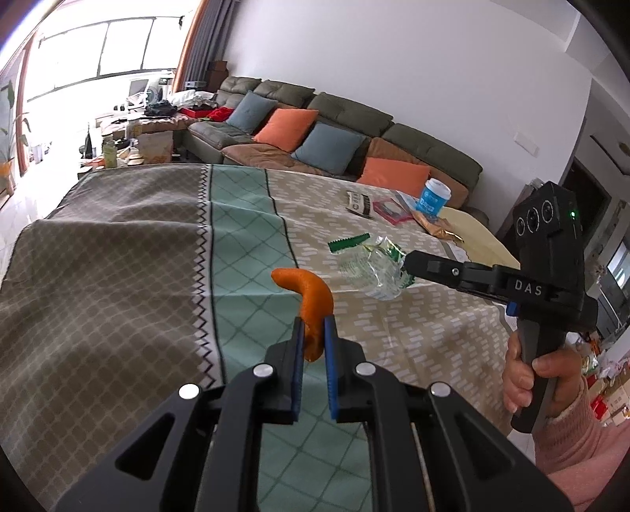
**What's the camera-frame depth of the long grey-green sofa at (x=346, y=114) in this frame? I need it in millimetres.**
approx. 1532 millimeters

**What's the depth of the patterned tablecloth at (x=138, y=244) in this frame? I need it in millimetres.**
approx. 170 millimeters

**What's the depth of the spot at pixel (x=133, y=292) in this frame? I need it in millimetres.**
approx. 143 millimeters

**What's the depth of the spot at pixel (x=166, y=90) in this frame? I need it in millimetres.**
approx. 2386 millimeters

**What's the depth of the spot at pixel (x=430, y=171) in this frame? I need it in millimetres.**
approx. 1257 millimeters

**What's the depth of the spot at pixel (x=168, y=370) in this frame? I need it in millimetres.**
approx. 114 millimeters

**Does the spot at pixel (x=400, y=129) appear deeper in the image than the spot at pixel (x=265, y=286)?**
yes

